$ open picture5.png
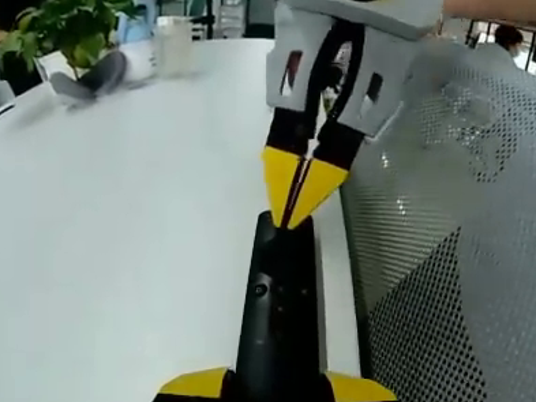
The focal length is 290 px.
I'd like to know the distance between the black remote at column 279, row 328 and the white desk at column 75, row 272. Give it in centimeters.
14.5 cm
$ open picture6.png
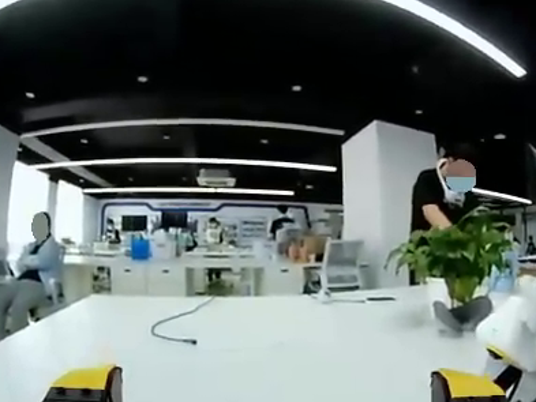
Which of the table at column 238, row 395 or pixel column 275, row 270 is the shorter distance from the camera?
the table at column 238, row 395
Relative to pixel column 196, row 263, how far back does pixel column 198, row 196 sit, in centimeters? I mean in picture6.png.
240.6 cm
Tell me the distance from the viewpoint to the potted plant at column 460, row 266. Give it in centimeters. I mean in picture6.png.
64.4 cm
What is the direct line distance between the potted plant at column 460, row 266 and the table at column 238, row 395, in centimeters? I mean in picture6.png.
64.7 cm
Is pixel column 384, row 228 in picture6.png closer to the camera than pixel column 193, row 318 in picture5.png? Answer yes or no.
no
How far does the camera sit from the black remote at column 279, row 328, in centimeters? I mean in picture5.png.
12.8 cm
